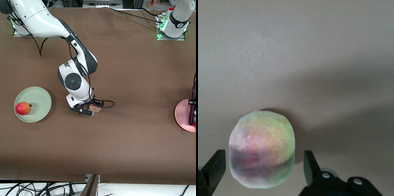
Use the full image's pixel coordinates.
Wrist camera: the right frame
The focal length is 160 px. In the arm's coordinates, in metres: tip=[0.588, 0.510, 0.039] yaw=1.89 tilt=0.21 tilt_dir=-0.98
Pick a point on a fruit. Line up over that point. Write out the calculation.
Fruit: pixel (262, 155)
Going straight down, the gripper lands at: (265, 156)
Offset right in the picture ≈ 0.003 m
Offset up in the picture ≈ 0.012 m
Picture right, in the arm's axes = (cos(yaw), sin(yaw)) = (cos(1.89), sin(1.89)) = (-0.314, 0.949)
Picture up, in the arm's axes = (-sin(yaw), cos(yaw)) = (-0.949, -0.314)
Move = offset right * picture right + offset up * picture up = 0.003 * (-0.314, 0.949) + 0.012 * (-0.949, -0.314) = (-0.012, -0.001) m
Goal = tip + move = (0.588, 0.510) + (-0.012, -0.001) = (0.576, 0.509) m
Length of the move = sqrt((-0.012)^2 + (-0.001)^2) = 0.012 m
Lined up already (within 0.02 m)? 0.012 < 0.02, so yes
